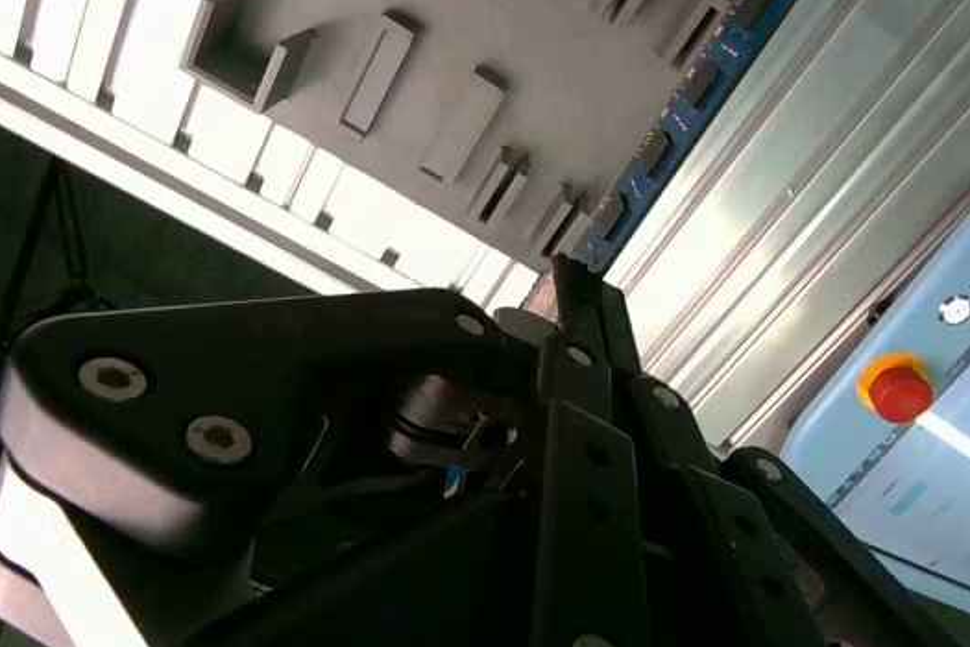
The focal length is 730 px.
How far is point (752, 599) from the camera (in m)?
0.08
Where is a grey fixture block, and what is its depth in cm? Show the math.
Position in the image: (390, 43)
Opposite edges: (348, 127), (400, 23)
Apparent size = sqrt((400 - 348)**2 + (127 - 23)**2) = 116 px
True size ~ 5.4 cm
Distance = focal length * true size / apparent size = 730 * 5.4 / 116 = 34.0 cm
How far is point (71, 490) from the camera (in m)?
0.07
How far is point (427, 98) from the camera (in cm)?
34.9
